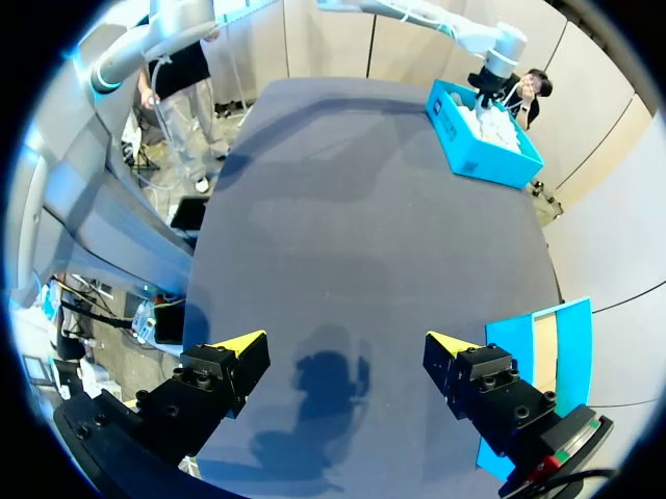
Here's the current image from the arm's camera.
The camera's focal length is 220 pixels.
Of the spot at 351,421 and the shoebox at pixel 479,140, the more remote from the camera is the shoebox at pixel 479,140.
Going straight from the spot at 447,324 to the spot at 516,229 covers 15 inches.
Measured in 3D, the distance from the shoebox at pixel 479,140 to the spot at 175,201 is 78 inches.
